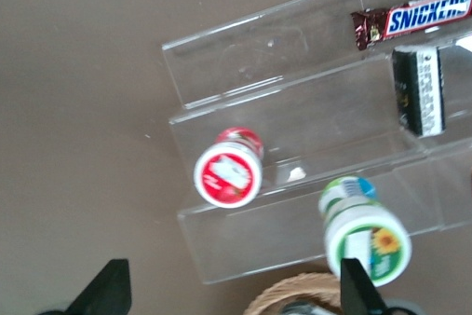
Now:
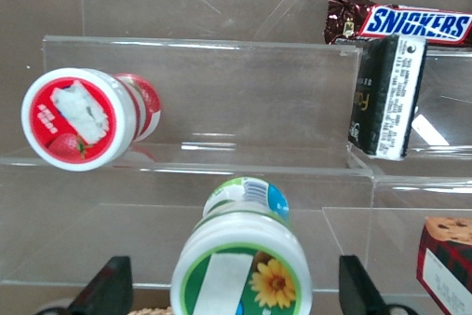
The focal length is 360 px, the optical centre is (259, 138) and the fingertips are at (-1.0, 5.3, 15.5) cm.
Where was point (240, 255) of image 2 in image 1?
[361, 232]
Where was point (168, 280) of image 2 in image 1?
[309, 255]
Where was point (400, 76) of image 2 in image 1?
[425, 78]
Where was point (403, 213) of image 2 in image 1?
[456, 165]
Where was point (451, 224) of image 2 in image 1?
out of view
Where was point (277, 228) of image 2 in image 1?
[377, 211]
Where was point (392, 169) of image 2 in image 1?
[439, 136]
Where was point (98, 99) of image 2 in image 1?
[238, 161]
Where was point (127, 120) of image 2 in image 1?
[259, 168]
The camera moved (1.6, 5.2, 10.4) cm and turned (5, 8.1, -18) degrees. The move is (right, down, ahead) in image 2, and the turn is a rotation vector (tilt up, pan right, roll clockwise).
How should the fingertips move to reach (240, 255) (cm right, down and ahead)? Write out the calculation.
In image 1: (361, 232)
Lens distortion: small
With the camera's turn undone = (361, 232) rotated by (-5, -8.1, 18) degrees = (272, 283)
Disparity in x = 272 - 240 = 32 px
Pixels from centre = 272 - 259 = 13 px
Depth = (focal length * move right - pixels from centre * move ahead) / disparity = (360 * 1.6 - 13 * 10.4) / 32 = (576 - 135.2) / 32 = 440.8 / 32 = 13.8 cm
Right of the camera = (x - centre x) * depth / focal length = (240 - 259) * 13.8 / 360 = -0.7 cm
Down from the camera = (y - centre y) * depth / focal length = (255 - 138) * 13.8 / 360 = 4.5 cm
From the fingertips = (right, down, depth) - fingertips = (-0.7, 4.5, 13.8) - (-1.0, 5.3, 15.5) = (0.3, -0.8, -1.7) cm
Between the fingers? maybe
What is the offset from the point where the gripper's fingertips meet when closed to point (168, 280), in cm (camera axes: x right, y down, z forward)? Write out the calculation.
In image 1: (309, 255)
Lens distortion: small
With the camera's turn undone = (309, 255) rotated by (-5, -8.1, 18) degrees = (215, 292)
Disparity in x = 215 - 168 = 47 px
Pixels from centre = 215 - 259 = -44 px
Depth = (focal length * move right - pixels from centre * move ahead) / disparity = (360 * 1.6 - (-44) * 10.4) / 47 = (576 - (-457.6)) / 47 = 1033.6 / 47 = 22.0 cm
Right of the camera = (x - centre x) * depth / focal length = (168 - 259) * 22.0 / 360 = -5.6 cm
Down from the camera = (y - centre y) * depth / focal length = (280 - 138) * 22.0 / 360 = 8.7 cm
From the fingertips = (right, down, depth) - fingertips = (-5.6, 8.7, 22.0) - (-1.0, 5.3, 15.5) = (-4.6, 3.4, 6.5) cm
Between the fingers? no
